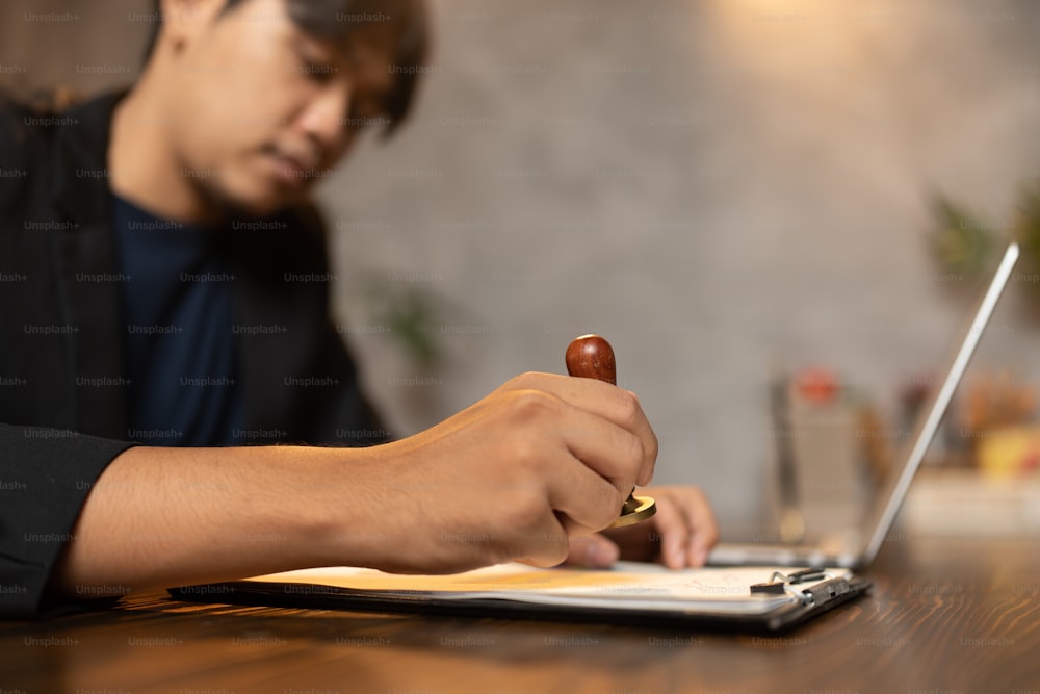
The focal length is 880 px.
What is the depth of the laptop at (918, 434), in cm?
80.9
